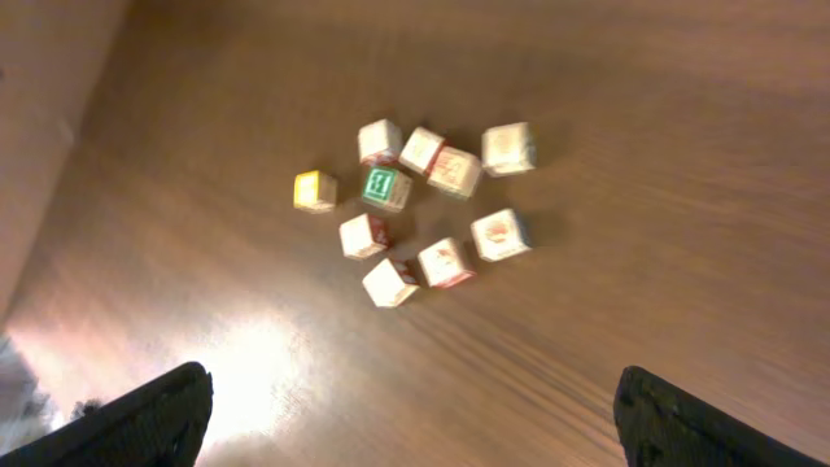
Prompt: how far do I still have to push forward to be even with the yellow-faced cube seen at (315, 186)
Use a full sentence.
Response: Ignoring sideways offset, the yellow-faced cube seen at (315, 186) is ahead of the fingertips along the gripper's axis by 32.6 cm.

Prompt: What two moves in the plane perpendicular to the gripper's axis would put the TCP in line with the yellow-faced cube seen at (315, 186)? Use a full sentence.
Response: To line the gripper up with the yellow-faced cube seen at (315, 186) in its own frame, it should move 9.7 cm left and 6.1 cm down.

